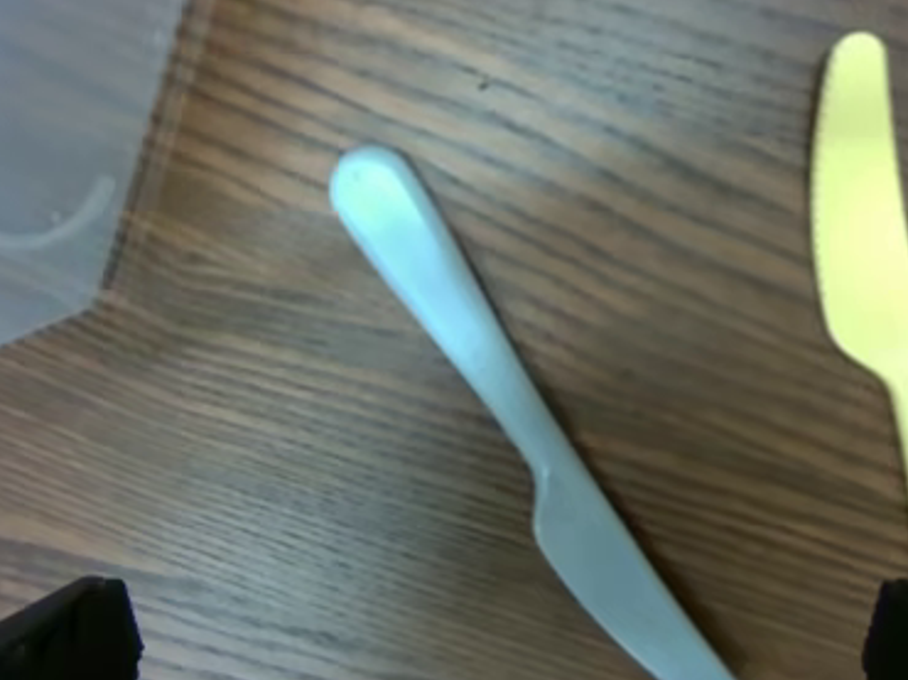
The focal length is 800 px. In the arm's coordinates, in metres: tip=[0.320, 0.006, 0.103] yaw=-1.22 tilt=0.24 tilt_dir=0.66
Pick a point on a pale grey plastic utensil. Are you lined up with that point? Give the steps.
Pale grey plastic utensil: at (384, 204)
Going straight down, the gripper lands at: (524, 387)
Offset right in the picture ~ -0.033 m
Offset up in the picture ~ 0.045 m
Picture right, in the arm's axes = (cos(yaw), sin(yaw)) = (cos(-1.22), sin(-1.22)) = (0.344, -0.939)
Picture up, in the arm's axes = (-sin(yaw), cos(yaw)) = (0.939, 0.344)
Move = offset right * picture right + offset up * picture up = -0.033 * (0.344, -0.939) + 0.045 * (0.939, 0.344) = (0.031, 0.046) m
New position = tip + move = (0.320, 0.006) + (0.031, 0.046) = (0.351, 0.052) m
Length of the move = sqrt(0.031**2 + 0.046**2) = 0.055 m
Lined up (within 0.02 m)? 0.055 >= 0.02, so no
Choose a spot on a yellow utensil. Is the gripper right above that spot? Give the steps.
Yellow utensil: at (874, 305)
Going straight down, the gripper lands at: (524, 387)
Offset right in the picture ~ 0.084 m
Offset up in the picture ~ 0.023 m
Picture right, in the arm's axes = (cos(yaw), sin(yaw)) = (cos(-1.22), sin(-1.22)) = (0.344, -0.939)
Picture up, in the arm's axes = (-sin(yaw), cos(yaw)) = (0.939, 0.344)
Move = offset right * picture right + offset up * picture up = 0.084 * (0.344, -0.939) + 0.023 * (0.939, 0.344) = (0.050, -0.071) m
New position = tip + move = (0.320, 0.006) + (0.050, -0.071) = (0.370, -0.065) m
Length of the move = sqrt(0.050**2 + (-0.071)**2) = 0.087 m
Lined up (within 0.02 m)? 0.087 >= 0.02, so no
